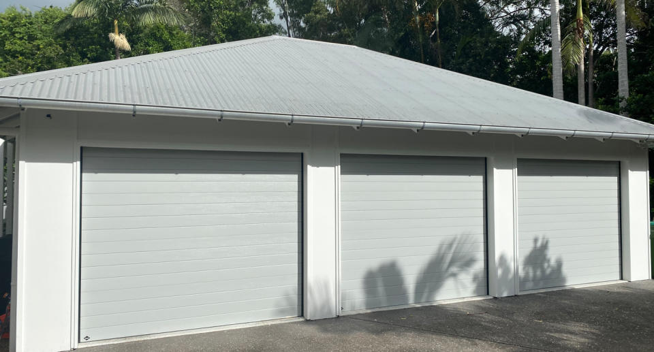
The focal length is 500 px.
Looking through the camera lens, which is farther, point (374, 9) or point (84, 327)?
point (374, 9)

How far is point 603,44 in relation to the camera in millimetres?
20781

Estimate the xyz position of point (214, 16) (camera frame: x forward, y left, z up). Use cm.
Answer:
(3216, 719, 1022)

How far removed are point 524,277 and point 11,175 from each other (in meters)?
9.60

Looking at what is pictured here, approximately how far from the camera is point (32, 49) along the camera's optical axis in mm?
26594

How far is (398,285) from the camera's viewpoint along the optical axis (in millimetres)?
7555

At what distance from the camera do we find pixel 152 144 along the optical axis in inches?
242

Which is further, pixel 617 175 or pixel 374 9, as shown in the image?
pixel 374 9

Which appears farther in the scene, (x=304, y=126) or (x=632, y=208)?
(x=632, y=208)

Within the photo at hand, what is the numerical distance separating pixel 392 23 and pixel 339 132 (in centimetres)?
2147

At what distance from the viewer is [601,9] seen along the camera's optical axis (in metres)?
19.9

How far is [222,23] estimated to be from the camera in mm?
32125

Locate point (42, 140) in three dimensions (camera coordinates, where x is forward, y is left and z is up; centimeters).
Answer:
(559, 317, 39)

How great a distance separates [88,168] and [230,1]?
29.5 m

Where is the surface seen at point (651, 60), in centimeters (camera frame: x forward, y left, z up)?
(1645, -1065, 378)

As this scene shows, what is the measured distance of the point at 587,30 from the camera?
58.0ft

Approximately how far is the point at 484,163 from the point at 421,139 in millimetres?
1328

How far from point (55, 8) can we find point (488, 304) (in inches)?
1241

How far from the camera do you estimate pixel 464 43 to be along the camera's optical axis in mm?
24219

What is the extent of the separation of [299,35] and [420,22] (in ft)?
38.5

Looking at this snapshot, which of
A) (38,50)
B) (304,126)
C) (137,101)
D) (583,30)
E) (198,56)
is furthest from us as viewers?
(38,50)

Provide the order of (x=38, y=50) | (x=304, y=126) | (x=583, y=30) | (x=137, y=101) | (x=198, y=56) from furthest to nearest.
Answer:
(x=38, y=50) → (x=583, y=30) → (x=198, y=56) → (x=304, y=126) → (x=137, y=101)

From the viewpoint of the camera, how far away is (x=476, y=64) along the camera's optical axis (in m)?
23.9
